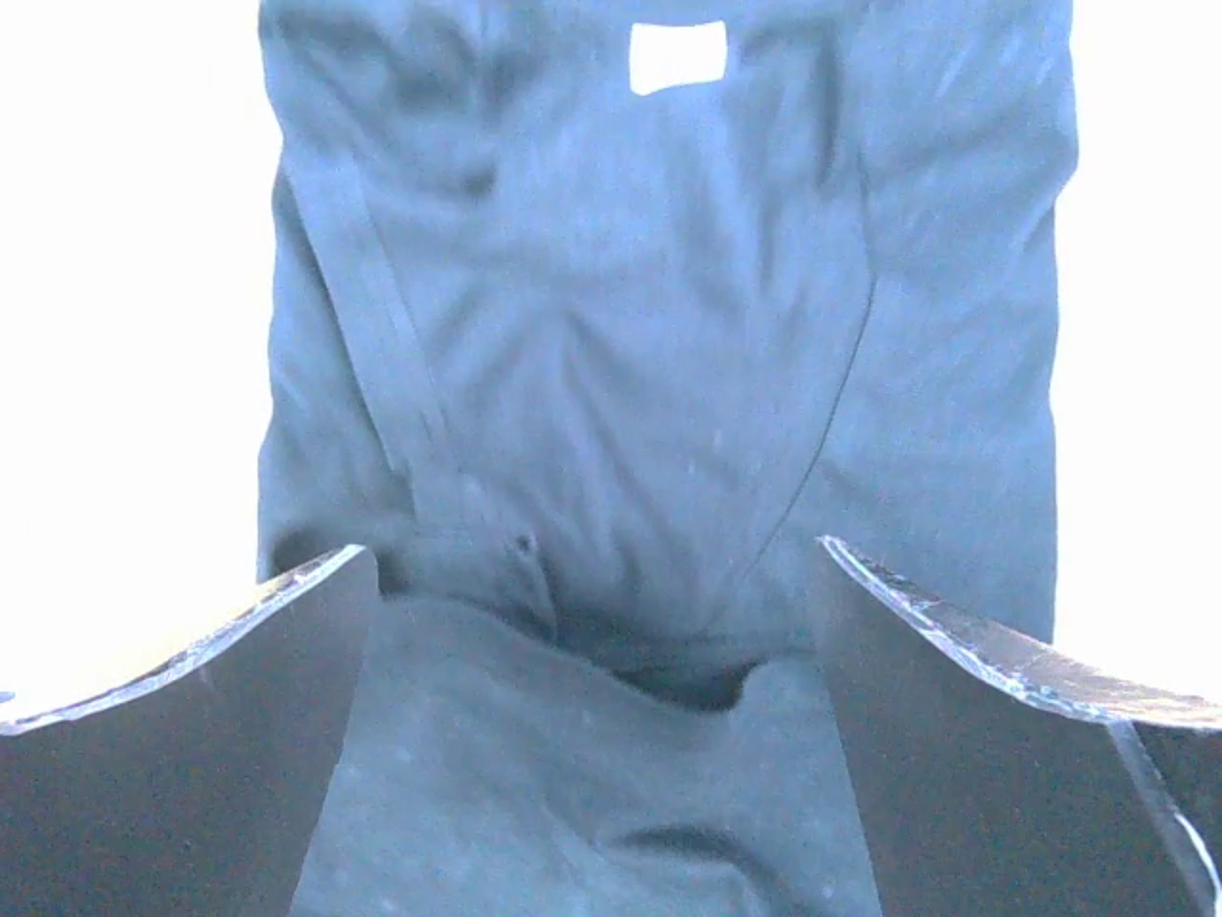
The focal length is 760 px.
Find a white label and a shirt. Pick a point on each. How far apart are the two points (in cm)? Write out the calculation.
White label: pixel (678, 58), depth ≈ 24.3 cm
Shirt: pixel (652, 325), depth ≈ 23.2 cm
Gap in the image plane ≈ 8.9 cm
Depth gap = 24.3 - 23.2 = 1.1 cm
Straight-line distance = √(gap in the image plane² + depth gap²) = √(8.9² + 1.1²) = 9.0 cm
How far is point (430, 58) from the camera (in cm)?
23.7
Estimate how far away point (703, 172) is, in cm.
23.6
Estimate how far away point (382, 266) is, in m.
0.232
